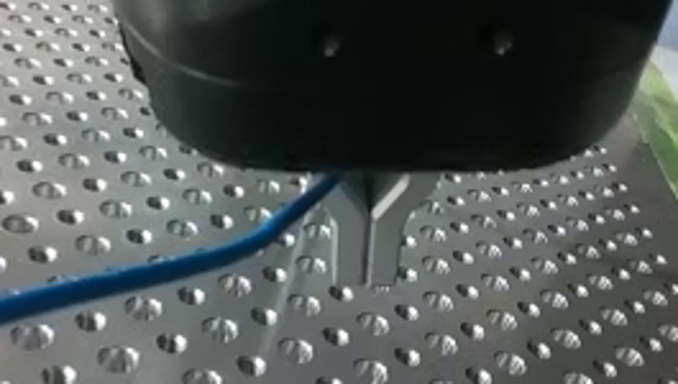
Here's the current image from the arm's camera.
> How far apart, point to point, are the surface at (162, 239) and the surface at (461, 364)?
9.1 centimeters.
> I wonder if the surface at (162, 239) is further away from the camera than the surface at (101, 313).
Yes.
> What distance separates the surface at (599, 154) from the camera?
38.4 centimeters.
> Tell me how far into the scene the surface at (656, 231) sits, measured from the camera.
32.4 centimeters.
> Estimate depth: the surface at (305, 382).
18.6 centimeters.
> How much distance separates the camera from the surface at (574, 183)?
34.4 centimeters.
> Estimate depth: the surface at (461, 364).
21.0 centimeters.
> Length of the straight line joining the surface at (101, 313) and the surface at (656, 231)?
23.3 centimeters.
